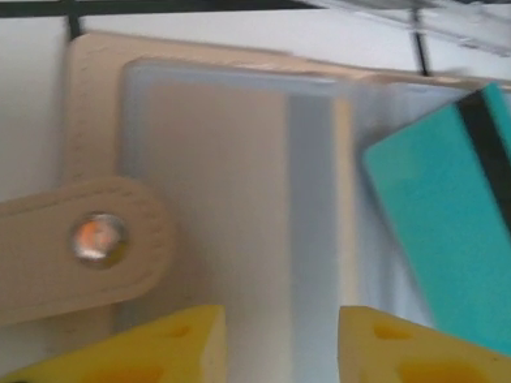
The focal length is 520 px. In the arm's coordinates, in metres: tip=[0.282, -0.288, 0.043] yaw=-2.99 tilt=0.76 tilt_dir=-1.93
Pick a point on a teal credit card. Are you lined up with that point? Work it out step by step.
Teal credit card: pixel (458, 190)
Going straight down, the gripper lands at: (223, 307)
Gap right in the picture ~ 0.064 m
Gap up in the picture ~ 0.029 m
Picture right, in the arm's axes = (cos(yaw), sin(yaw)) = (cos(-2.99), sin(-2.99)) = (-0.989, -0.151)
Picture up, in the arm's axes = (-sin(yaw), cos(yaw)) = (0.151, -0.989)
Move = gap right * picture right + gap up * picture up = 0.064 * (-0.989, -0.151) + 0.029 * (0.151, -0.989) = (-0.059, -0.038) m
Goal = tip + move = (0.282, -0.288) + (-0.059, -0.038) = (0.223, -0.326) m
Length of the move = sqrt((-0.059)**2 + (-0.038)**2) = 0.070 m
Lined up (within 0.02 m)? 0.070 >= 0.02, so no
